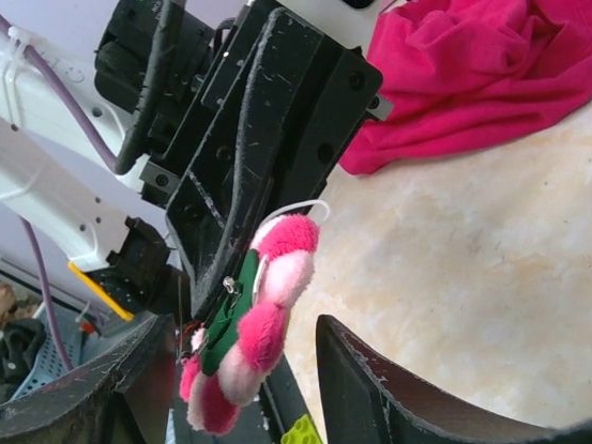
The along-axis distance from the fingertips to the garment at (492, 64) works out to 0.220m.
The left/right displacement of the garment at (492, 64) relative to the tool tip is 0.165m to the right.
